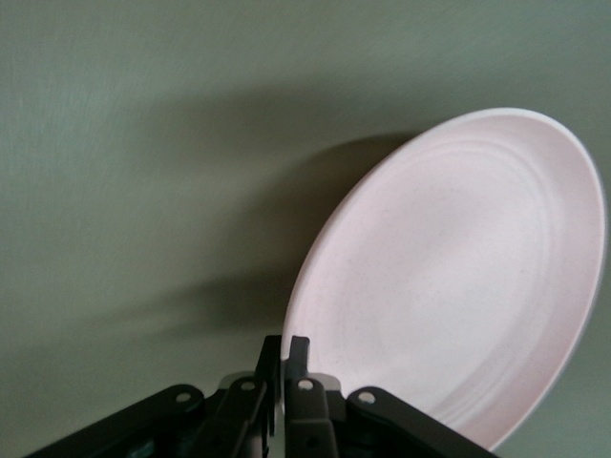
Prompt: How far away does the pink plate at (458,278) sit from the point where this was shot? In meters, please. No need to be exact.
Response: 0.21 meters

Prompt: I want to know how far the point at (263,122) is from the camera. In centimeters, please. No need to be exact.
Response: 17 centimeters

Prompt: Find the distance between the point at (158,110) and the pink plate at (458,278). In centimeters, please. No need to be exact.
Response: 17 centimeters

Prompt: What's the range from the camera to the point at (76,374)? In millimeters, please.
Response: 180 millimeters

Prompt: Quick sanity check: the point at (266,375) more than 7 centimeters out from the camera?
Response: yes

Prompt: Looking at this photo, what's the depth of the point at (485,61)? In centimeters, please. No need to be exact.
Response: 18 centimeters

